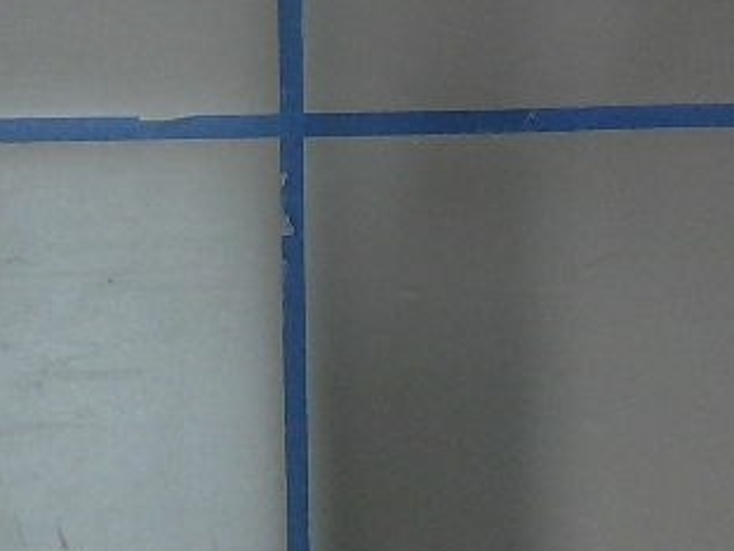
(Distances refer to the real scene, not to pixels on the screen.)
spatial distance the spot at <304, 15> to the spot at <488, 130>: 9.1 cm
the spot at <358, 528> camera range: 48.7 cm
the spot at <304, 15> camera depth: 44.8 cm
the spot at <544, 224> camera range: 47.1 cm
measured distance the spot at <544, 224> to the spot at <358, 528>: 15.7 cm
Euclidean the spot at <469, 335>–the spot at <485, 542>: 9.6 cm
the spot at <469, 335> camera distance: 47.7 cm
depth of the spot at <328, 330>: 47.1 cm
